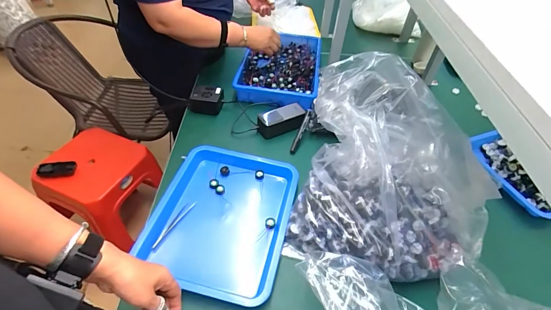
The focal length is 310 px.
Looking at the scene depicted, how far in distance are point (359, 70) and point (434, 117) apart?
0.16 m

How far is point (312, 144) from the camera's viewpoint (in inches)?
33.88

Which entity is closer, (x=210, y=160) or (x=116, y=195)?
(x=210, y=160)

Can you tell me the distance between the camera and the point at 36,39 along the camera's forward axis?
1286 mm

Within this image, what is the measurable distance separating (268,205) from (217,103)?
0.36 metres

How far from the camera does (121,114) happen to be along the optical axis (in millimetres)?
1713

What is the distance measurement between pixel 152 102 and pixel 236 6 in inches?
24.25

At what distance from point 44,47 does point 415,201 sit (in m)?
1.50

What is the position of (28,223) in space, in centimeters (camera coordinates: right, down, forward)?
(-27.7, 7.6, 35.3)

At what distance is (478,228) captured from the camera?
22.44 inches

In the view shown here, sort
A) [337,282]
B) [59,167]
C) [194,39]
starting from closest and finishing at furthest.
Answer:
[337,282] → [194,39] → [59,167]

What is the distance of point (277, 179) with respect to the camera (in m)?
0.74

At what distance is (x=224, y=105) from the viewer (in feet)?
2.97

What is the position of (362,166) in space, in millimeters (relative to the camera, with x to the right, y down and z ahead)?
(170, 22, 616)

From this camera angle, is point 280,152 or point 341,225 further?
point 280,152

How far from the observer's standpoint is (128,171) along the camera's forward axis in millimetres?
1141

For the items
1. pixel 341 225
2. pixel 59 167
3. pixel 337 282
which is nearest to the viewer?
pixel 337 282

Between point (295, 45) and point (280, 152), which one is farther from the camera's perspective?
point (295, 45)

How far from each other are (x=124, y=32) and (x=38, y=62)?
1.667 ft

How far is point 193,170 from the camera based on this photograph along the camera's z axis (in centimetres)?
74.8

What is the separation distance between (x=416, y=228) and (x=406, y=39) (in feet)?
3.50

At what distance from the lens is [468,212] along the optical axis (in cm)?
55.3

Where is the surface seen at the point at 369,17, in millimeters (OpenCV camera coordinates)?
(421, -618, 1405)
